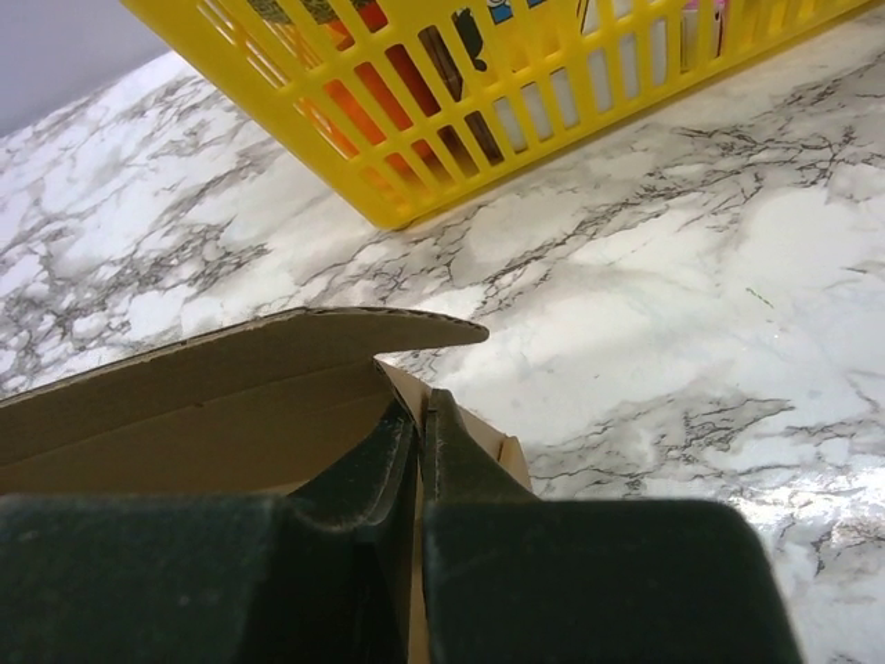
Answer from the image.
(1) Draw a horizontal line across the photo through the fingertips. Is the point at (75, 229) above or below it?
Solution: above
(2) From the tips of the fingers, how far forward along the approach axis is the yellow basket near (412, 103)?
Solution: roughly 153 mm
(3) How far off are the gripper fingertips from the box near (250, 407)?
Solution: roughly 48 mm
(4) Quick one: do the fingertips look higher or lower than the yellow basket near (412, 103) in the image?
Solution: lower
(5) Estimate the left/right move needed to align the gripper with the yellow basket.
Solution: left by 8 mm
